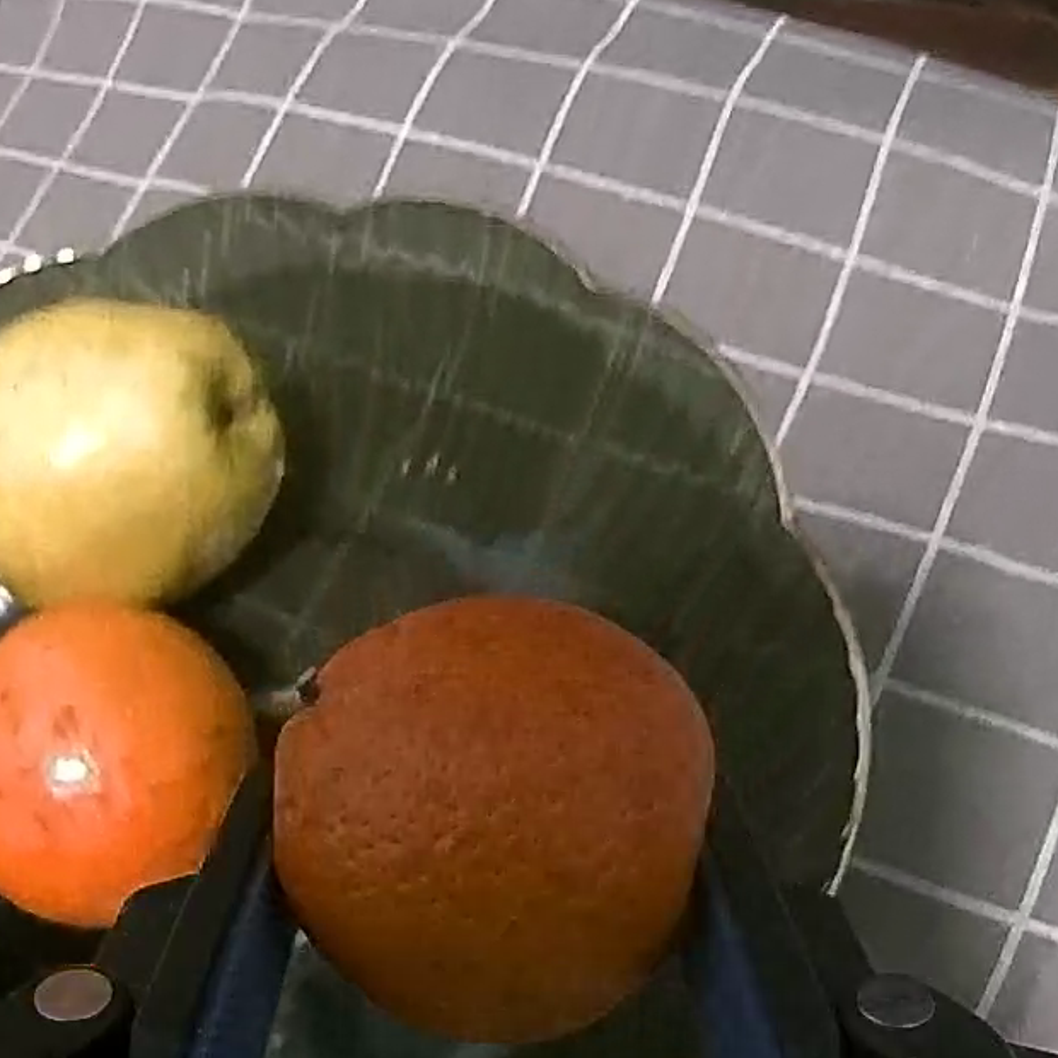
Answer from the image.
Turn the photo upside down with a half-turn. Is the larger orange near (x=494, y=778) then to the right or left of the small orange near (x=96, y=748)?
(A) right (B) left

B

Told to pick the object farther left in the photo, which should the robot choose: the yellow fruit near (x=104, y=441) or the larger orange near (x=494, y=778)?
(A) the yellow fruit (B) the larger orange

A

